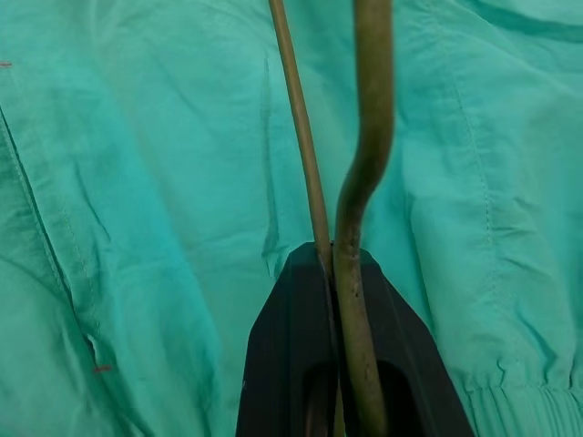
Along the camera's viewing axis, the spot at (547, 25) is 7 inches out.
The 3D distance between the spot at (547, 25) and the spot at (202, 142) comes to 7 inches.
The range from the camera to the spot at (352, 258) is 3 inches.
A string stretched from the spot at (441, 365) to the spot at (328, 270) would measure 1 inch.
From the lens, the spot at (382, 293) is about 3 inches away.
